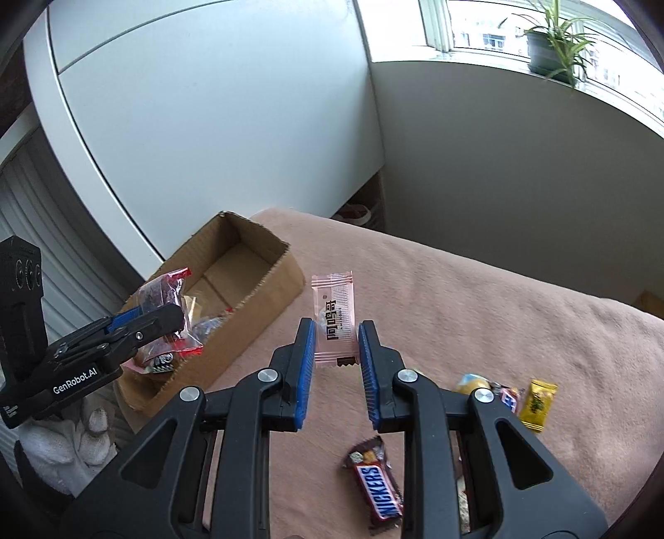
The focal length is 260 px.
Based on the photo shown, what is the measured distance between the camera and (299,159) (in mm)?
465

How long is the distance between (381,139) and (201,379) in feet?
2.301

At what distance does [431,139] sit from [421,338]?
54.3cm

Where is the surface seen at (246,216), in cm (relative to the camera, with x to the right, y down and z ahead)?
(-14.5, -7.6, 41.3)

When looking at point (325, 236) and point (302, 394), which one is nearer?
point (302, 394)

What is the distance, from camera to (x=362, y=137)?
594 millimetres

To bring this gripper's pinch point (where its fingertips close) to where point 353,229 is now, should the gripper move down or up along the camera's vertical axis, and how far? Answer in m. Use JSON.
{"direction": "up", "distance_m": 0.079}

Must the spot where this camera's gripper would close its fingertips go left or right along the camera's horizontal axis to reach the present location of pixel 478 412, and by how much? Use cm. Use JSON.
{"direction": "right", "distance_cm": 4.2}

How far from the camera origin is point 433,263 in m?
0.275

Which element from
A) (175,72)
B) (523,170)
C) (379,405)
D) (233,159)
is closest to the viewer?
(379,405)

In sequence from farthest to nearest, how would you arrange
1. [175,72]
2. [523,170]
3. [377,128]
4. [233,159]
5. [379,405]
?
[377,128] → [523,170] → [233,159] → [175,72] → [379,405]

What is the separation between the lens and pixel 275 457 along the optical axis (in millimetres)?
175

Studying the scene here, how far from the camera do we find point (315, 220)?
381 millimetres

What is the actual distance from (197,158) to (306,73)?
0.878 feet

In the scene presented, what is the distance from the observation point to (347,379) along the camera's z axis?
0.703ft

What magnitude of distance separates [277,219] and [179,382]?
0.287 metres

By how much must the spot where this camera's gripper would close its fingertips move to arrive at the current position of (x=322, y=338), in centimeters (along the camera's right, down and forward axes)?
(-0.6, 0.2, -0.5)

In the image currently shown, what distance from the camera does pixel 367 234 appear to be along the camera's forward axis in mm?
334

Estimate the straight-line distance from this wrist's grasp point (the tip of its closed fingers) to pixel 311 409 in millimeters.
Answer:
124

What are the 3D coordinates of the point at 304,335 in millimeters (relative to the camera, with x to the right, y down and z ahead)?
(-12, 32, 107)

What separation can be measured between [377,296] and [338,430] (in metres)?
0.141

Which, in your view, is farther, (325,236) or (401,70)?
(401,70)

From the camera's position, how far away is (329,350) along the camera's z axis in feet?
0.402

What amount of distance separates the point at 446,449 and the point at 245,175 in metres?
0.419

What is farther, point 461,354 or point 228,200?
point 228,200

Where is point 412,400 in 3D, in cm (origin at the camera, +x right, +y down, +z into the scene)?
(2.5, 4.3, 6.8)

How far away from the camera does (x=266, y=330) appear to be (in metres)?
0.269
